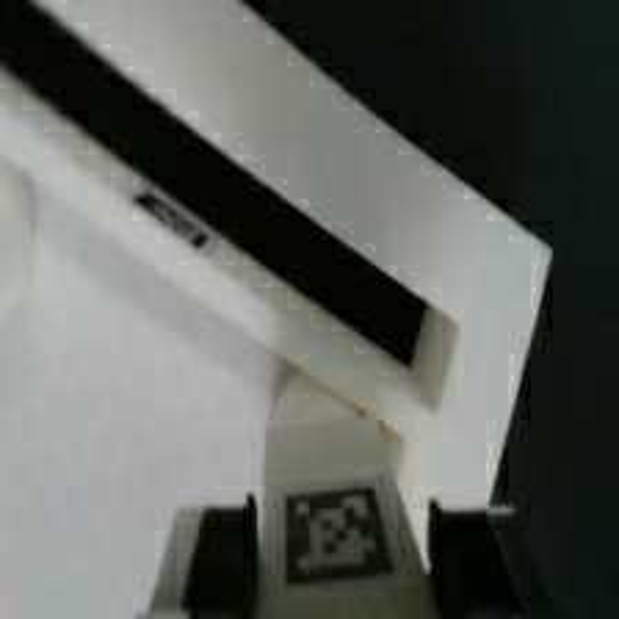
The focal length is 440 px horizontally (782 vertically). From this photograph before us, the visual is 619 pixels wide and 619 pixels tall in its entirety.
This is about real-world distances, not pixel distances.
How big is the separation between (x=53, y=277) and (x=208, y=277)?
5.9 cm

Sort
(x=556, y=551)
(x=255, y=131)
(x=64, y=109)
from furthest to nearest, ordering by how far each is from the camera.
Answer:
(x=556, y=551) > (x=64, y=109) > (x=255, y=131)

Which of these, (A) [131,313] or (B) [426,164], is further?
(A) [131,313]

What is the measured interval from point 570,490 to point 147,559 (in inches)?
5.88

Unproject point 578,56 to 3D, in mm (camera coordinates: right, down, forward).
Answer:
(85, -45, 141)

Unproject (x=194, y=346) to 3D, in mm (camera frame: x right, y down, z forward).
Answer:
(-39, 8, 144)

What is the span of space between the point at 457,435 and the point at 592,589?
0.269ft

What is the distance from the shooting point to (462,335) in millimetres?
120

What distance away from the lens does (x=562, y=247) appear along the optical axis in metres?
0.147

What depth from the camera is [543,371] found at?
0.151 m

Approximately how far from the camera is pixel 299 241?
0.461 ft

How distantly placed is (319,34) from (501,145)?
0.062 m

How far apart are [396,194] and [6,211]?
11.7cm

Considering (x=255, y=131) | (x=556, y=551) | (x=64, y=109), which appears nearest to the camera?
(x=255, y=131)

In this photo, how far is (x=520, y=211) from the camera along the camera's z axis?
145mm

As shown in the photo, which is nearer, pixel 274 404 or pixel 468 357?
pixel 468 357

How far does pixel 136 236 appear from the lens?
116mm

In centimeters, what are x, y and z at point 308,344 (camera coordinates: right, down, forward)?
(-0.2, 0.6, 12.1)

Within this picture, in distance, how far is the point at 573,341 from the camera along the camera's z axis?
0.150 meters

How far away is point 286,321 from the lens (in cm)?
12.0

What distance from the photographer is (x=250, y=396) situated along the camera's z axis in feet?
0.482

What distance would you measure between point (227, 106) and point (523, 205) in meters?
0.097

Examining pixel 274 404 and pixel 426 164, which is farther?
pixel 274 404
